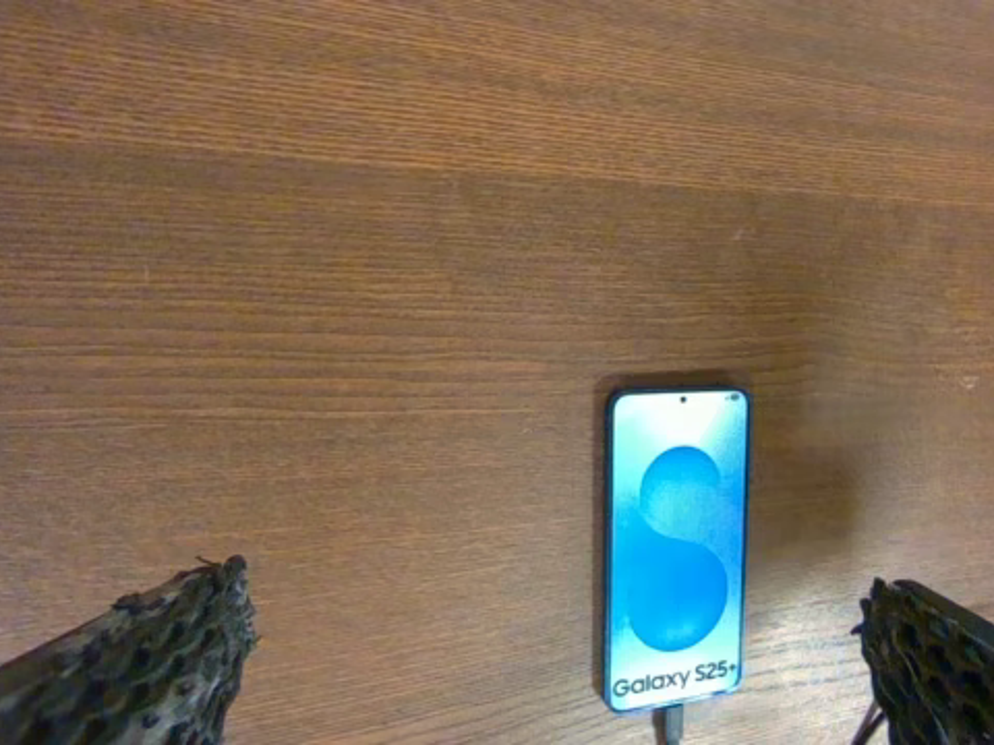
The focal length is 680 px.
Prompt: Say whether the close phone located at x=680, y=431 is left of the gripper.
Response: No.

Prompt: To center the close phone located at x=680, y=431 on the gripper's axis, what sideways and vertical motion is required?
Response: Right 53 mm; down 94 mm.

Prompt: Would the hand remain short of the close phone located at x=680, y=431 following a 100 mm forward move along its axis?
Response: Yes.

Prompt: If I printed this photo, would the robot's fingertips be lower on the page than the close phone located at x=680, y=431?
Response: Yes.

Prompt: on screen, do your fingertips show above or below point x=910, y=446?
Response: Below.

